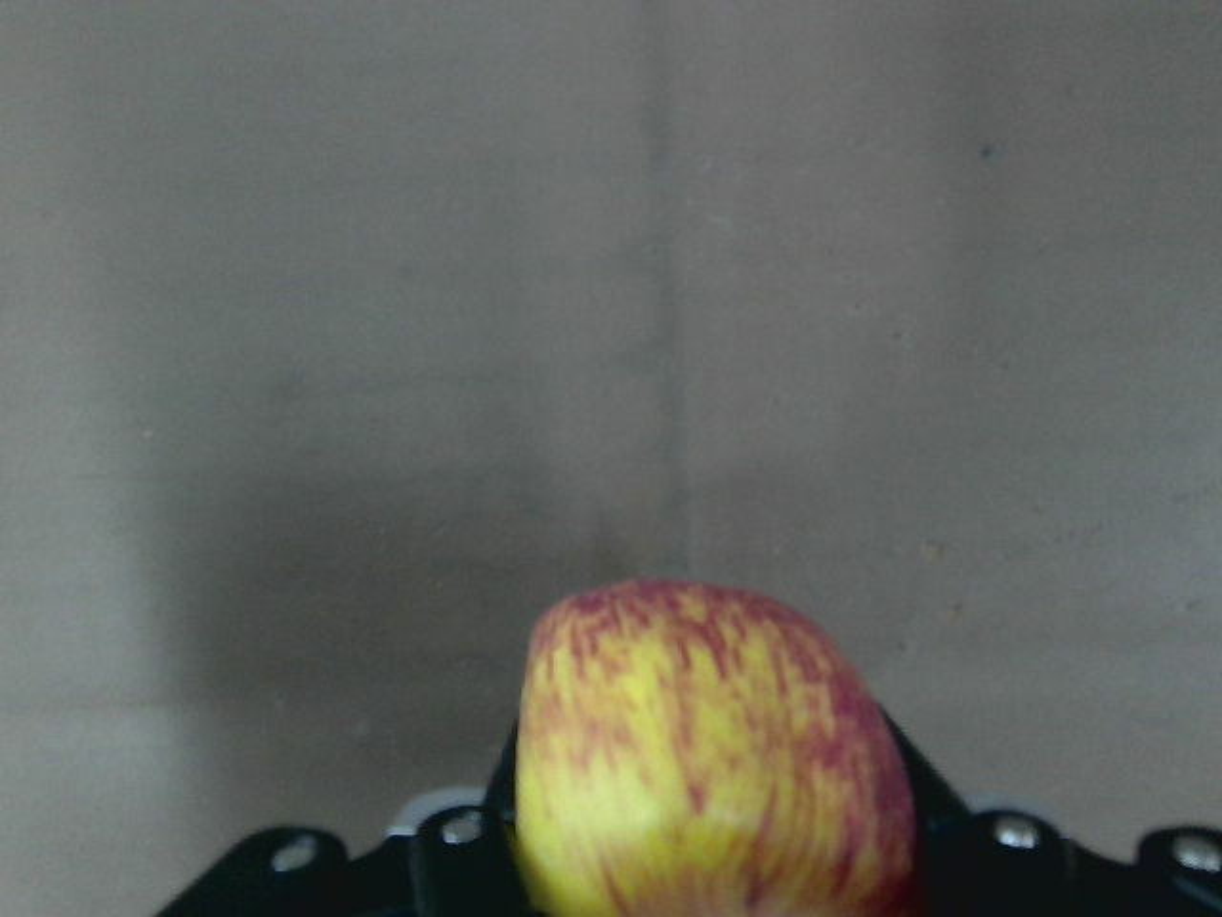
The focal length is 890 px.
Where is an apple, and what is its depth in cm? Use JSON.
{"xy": [711, 768], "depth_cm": 10.5}
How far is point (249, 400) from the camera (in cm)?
17.9
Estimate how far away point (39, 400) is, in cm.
17.9
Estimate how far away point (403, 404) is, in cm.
17.9
